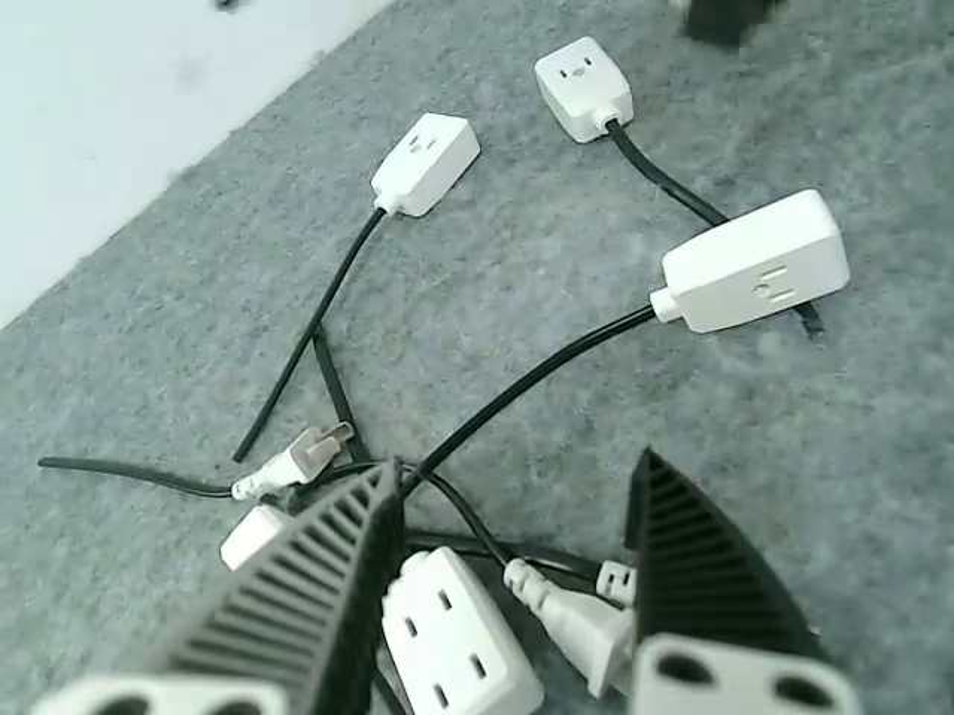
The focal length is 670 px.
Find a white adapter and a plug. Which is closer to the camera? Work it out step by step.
White adapter: at (436, 152), depth ≈ 30.7 cm
Plug: at (777, 256), depth ≈ 19.8 cm
Comparison: 19.8 < 30.7
Answer: plug
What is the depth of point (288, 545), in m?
0.098
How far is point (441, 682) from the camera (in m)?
0.176
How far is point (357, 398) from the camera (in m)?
0.269
